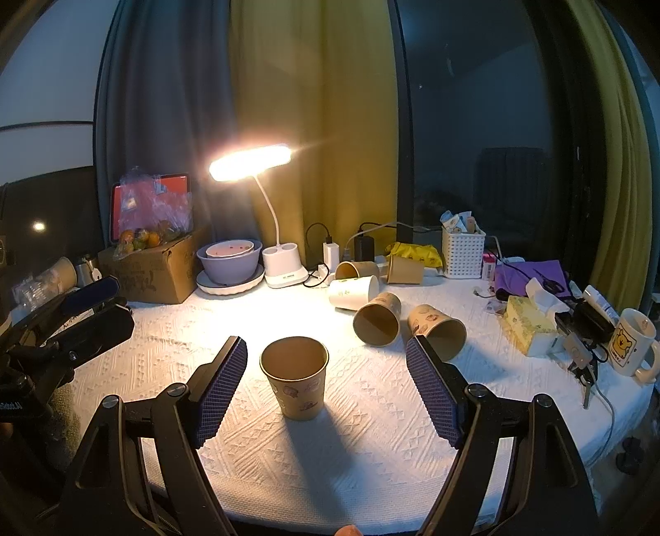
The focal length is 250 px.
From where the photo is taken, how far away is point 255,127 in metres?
0.494

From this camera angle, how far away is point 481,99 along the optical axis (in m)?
0.594

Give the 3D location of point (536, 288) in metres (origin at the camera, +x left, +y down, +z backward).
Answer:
(-0.356, 0.031, -0.324)

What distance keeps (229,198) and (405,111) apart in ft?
1.720

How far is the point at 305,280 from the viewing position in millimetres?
621

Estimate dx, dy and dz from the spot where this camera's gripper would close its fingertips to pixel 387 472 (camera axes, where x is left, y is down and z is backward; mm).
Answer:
(-58, 162, -57)

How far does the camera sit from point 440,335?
1.075 ft

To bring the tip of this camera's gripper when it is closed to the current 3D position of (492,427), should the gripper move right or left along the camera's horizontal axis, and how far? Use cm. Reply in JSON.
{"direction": "right", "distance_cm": 4.7}

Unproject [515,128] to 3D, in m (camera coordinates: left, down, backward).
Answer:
(-0.708, -0.537, -0.643)

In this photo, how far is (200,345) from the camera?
0.382 meters

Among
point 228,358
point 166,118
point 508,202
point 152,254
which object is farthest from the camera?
point 508,202

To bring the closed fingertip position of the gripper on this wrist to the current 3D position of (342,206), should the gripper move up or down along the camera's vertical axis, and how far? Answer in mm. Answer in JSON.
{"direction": "up", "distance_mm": 194}

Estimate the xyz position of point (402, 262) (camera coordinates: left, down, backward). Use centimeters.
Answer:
(-16.8, -2.0, -55.1)

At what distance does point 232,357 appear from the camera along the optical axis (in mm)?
100

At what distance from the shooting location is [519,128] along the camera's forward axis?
64.4cm

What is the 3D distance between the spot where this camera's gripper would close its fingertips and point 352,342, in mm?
281

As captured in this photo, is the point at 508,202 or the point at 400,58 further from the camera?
the point at 508,202

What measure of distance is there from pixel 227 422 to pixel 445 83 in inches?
37.80

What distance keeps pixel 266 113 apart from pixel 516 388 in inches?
27.01

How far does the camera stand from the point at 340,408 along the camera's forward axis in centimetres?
27.4

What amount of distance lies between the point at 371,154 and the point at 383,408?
20.23 inches

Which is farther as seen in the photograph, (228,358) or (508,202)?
(508,202)

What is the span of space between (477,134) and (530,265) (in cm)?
45.0

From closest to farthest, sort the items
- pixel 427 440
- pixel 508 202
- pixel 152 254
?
pixel 427 440 → pixel 152 254 → pixel 508 202

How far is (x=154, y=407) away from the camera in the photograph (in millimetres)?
60

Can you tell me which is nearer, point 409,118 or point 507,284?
point 507,284

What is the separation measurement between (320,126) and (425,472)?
0.668 metres
